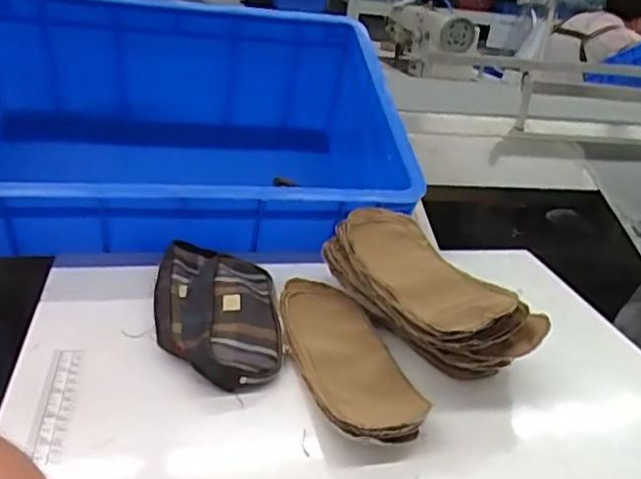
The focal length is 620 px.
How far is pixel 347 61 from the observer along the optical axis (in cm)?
85.1

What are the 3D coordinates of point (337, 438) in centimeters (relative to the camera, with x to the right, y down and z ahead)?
(1.2, 13.3, 41.3)

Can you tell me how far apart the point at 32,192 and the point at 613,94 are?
1113 mm

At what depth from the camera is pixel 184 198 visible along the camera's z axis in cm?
60.8

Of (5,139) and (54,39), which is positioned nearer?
(54,39)

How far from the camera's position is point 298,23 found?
2.874ft

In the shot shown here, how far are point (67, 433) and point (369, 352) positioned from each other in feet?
0.752

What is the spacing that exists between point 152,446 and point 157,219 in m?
0.268

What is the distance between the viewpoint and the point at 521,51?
1890 millimetres

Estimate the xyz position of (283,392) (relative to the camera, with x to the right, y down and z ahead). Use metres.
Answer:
(-0.027, 0.114, 0.458)

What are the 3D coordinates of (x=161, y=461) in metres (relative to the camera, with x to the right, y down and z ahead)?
(-0.104, 0.145, 0.403)

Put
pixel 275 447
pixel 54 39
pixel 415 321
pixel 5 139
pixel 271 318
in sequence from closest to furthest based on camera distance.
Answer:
pixel 275 447 → pixel 415 321 → pixel 271 318 → pixel 54 39 → pixel 5 139

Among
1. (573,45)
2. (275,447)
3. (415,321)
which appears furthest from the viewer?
(573,45)

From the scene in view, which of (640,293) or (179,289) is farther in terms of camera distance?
(640,293)

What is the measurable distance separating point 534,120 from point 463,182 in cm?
22.9

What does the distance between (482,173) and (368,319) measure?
54.9cm

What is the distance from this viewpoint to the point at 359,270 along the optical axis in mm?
549

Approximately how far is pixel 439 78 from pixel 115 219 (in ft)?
3.777

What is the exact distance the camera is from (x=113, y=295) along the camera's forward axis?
561mm

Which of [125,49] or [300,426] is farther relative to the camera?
[125,49]

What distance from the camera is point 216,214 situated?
63.6cm

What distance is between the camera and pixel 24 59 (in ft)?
2.656

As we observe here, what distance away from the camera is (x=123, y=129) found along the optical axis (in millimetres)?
923
